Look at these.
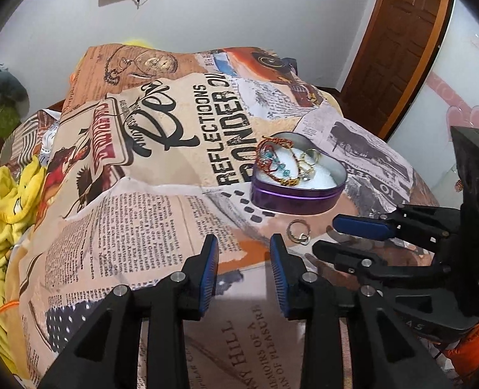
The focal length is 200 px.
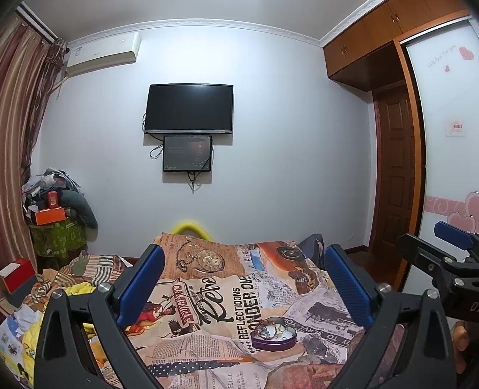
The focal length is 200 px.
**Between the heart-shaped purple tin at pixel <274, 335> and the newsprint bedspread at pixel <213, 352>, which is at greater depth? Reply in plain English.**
My answer is the heart-shaped purple tin.

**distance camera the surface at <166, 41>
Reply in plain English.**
136.6 cm, roughly.

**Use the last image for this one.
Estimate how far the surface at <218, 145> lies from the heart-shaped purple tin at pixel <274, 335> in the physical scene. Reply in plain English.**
My estimate is 146.4 cm.

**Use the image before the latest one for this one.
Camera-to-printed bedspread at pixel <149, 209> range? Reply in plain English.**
14.0 cm from the camera.

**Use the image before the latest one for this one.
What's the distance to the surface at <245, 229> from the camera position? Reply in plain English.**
Looks like 16.7 cm.

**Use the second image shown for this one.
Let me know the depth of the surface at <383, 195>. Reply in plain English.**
179.6 cm, roughly.

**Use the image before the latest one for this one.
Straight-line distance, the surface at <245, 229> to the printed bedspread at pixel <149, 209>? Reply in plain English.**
They're about 8.2 cm apart.

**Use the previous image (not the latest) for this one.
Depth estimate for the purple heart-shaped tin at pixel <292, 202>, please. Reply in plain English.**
The purple heart-shaped tin at pixel <292, 202> sits about 17.6 cm away.

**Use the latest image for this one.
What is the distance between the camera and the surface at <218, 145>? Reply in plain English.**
I'd estimate 160.3 cm.

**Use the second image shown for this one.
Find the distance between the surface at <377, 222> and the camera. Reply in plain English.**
The camera is 188.7 cm from the surface at <377, 222>.

